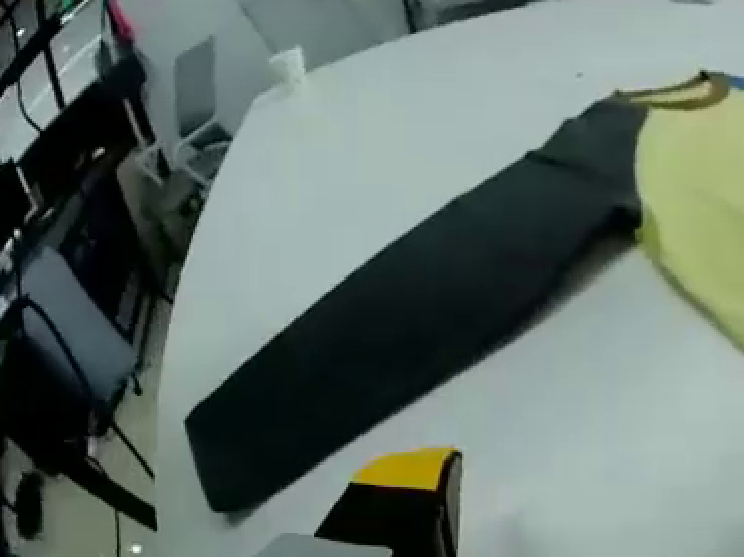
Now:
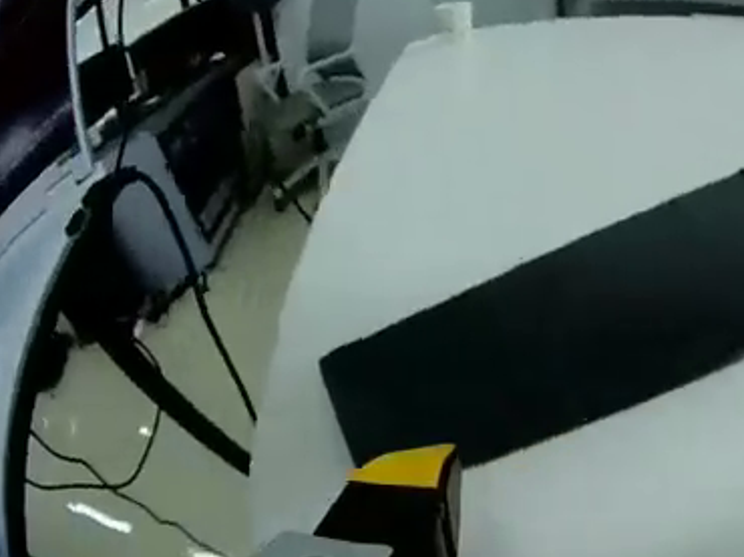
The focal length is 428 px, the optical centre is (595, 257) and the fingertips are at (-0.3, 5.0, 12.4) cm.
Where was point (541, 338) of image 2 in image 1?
[339, 360]
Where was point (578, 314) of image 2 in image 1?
[366, 330]
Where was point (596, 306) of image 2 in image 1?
[380, 319]
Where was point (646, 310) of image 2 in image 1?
[421, 313]
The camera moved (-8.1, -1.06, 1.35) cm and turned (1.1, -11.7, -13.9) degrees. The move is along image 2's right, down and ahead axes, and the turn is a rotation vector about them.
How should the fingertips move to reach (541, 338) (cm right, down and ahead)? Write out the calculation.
Same point in image 1: (339, 360)
Lens distortion: too large to triangulate
Depth by eye ≈ 20.5 cm
Right of the camera = (x − centre x) × depth / focal length = (541 − 595) × 20.5 / 428 = -2.6 cm
Down from the camera = (y − centre y) × depth / focal length = (338 − 257) × 20.5 / 428 = 3.9 cm
From the fingertips = (right, down, depth) − fingertips = (-2.6, 3.9, 20.5) − (-0.3, 5.0, 12.4) = (-2.3, -1.1, 8.1) cm
If I closed now, would that point be between the fingertips? no
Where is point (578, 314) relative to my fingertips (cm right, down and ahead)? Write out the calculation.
Same point in image 1: (366, 330)
Lens distortion: too large to triangulate
Depth by eye ≈ 21.7 cm
Right of the camera = (x − centre x) × depth / focal length = (578 − 595) × 21.7 / 428 = -0.9 cm
Down from the camera = (y − centre y) × depth / focal length = (314 − 257) × 21.7 / 428 = 2.9 cm
From the fingertips = (right, down, depth) − fingertips = (-0.9, 2.9, 21.7) − (-0.3, 5.0, 12.4) = (-0.6, -2.1, 9.3) cm
If I closed now, would that point be between the fingertips? no
